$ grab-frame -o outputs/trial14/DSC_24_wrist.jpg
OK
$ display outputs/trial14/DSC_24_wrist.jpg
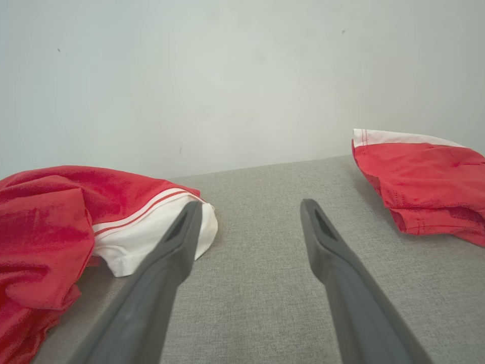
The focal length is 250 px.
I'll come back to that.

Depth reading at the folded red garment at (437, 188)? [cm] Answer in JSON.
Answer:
{"result_cm": 22.1}
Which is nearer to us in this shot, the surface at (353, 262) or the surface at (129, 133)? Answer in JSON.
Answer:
{"result": "surface at (353, 262)"}
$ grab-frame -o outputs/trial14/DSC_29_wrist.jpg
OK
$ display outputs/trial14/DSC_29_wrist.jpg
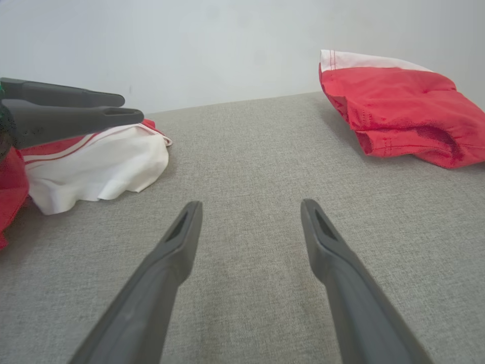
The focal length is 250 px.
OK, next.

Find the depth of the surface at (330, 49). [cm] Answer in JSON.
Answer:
{"result_cm": 47.8}
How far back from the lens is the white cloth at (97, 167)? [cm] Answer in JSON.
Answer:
{"result_cm": 19.9}
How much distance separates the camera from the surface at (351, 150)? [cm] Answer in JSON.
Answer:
{"result_cm": 23.1}
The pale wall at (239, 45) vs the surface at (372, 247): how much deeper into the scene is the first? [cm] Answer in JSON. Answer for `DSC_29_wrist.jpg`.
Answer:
{"result_cm": 31.5}
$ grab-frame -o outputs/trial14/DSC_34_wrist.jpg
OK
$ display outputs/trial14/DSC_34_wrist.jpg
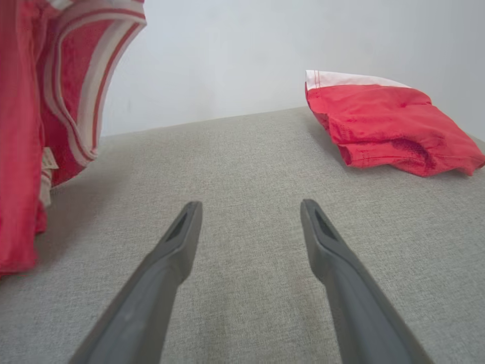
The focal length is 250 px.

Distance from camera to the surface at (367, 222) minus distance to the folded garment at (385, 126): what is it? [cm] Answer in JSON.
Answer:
{"result_cm": -3.6}
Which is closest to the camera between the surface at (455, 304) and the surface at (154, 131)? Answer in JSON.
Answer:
{"result": "surface at (455, 304)"}
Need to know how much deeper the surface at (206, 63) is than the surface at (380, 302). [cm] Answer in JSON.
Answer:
{"result_cm": 43.4}
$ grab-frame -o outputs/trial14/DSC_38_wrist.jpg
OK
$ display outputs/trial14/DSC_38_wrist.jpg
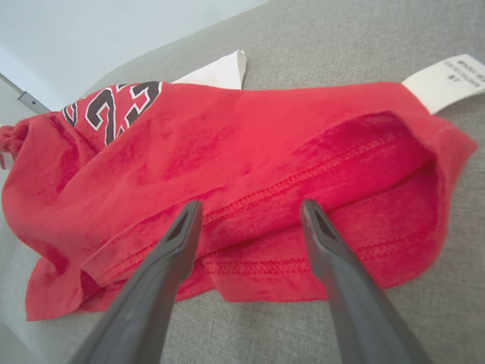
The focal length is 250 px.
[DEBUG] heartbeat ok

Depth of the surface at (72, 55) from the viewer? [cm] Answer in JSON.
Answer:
{"result_cm": 80.8}
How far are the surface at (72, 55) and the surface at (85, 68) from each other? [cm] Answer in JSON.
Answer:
{"result_cm": 5.2}
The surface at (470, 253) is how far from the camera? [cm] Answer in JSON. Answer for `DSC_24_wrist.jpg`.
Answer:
{"result_cm": 20.1}
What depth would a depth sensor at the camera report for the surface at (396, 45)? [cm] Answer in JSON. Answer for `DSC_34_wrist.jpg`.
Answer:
{"result_cm": 49.7}
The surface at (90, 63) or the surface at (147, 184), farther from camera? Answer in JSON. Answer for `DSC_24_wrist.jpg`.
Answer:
{"result": "surface at (90, 63)"}
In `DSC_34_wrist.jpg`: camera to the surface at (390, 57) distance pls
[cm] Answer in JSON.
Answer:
{"result_cm": 51.1}
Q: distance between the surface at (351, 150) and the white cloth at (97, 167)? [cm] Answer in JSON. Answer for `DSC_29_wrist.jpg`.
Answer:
{"result_cm": 22.0}
